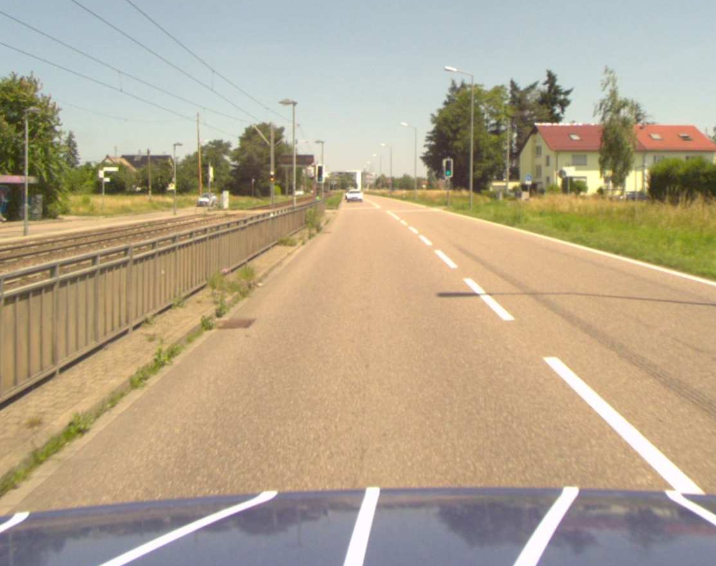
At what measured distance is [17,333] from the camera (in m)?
4.38

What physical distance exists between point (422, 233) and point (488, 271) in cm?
996

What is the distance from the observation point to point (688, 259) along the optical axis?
1190cm

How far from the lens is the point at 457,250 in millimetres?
15160

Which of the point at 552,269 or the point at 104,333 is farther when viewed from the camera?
the point at 552,269

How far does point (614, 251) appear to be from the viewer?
526 inches

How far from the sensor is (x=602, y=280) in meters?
10.0

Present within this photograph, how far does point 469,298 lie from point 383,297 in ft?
4.38

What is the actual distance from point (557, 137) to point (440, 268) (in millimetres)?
67427

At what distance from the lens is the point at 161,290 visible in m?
7.15

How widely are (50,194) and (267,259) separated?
91.1ft

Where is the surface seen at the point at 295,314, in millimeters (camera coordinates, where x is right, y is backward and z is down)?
(-823, -8232, 391)

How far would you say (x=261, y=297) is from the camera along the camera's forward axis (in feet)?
31.3

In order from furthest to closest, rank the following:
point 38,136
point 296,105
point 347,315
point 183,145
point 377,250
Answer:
point 183,145 → point 38,136 → point 296,105 → point 377,250 → point 347,315

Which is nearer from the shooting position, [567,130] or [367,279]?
[367,279]

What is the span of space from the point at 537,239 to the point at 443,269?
23.2 ft

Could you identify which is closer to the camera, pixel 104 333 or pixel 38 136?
pixel 104 333

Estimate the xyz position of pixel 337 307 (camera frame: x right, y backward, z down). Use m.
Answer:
(-0.27, -8.58, 0.31)

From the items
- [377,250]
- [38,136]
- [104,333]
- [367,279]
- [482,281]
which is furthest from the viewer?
[38,136]

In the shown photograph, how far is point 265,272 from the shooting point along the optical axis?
11743mm

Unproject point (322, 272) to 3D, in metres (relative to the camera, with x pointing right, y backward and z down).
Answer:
(-0.68, -12.10, -0.27)

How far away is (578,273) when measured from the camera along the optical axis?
10875 millimetres

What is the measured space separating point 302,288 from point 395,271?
7.73 ft
